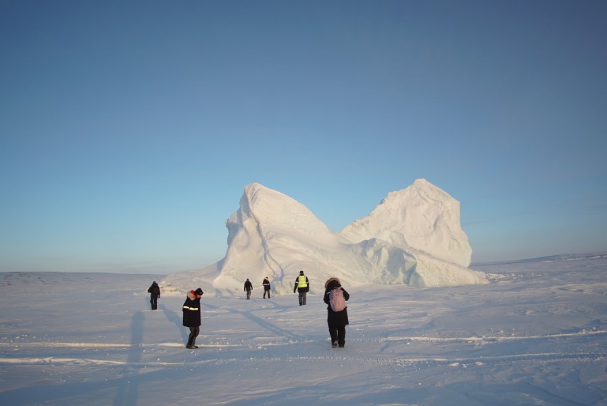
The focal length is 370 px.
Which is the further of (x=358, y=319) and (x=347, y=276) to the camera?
(x=347, y=276)

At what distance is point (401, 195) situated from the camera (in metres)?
33.2

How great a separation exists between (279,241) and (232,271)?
151 inches

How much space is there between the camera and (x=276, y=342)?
26.1 ft

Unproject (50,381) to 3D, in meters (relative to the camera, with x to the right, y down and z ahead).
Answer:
(-3.71, 2.62, 5.43)

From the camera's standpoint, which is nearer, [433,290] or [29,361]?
[29,361]

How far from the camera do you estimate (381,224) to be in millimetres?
31812

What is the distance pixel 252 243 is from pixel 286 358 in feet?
69.7

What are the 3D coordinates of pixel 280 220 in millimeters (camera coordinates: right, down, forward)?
(-1715, 1357, 28031)

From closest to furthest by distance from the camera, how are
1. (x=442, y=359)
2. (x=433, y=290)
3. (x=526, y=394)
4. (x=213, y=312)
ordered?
(x=526, y=394)
(x=442, y=359)
(x=213, y=312)
(x=433, y=290)

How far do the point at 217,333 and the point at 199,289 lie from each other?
2.04 metres

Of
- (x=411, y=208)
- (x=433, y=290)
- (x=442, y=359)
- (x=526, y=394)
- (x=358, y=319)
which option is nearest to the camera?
(x=526, y=394)

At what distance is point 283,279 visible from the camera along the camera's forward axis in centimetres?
2194

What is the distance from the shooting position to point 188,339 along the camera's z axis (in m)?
8.17

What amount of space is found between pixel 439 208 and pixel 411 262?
10545 millimetres

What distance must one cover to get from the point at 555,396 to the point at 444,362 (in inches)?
66.5

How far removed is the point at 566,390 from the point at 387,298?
1192cm

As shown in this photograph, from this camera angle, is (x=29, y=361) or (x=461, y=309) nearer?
(x=29, y=361)

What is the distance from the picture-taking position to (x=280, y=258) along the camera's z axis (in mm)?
23750

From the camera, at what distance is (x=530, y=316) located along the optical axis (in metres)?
9.49

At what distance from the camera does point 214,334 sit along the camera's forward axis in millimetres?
9242

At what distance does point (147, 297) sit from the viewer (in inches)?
851

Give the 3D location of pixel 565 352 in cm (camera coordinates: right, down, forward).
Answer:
(423, 241, 598)
